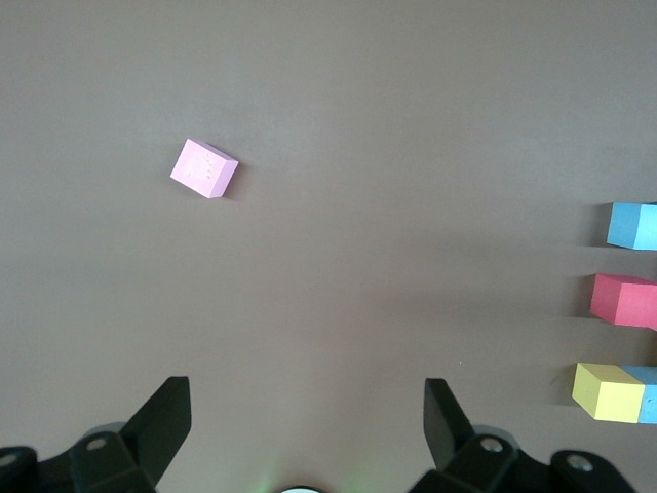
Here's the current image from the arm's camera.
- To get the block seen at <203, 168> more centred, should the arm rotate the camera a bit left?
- yes
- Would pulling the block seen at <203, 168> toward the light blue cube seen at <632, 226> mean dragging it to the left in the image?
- no
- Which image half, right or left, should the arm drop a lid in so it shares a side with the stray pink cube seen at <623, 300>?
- right
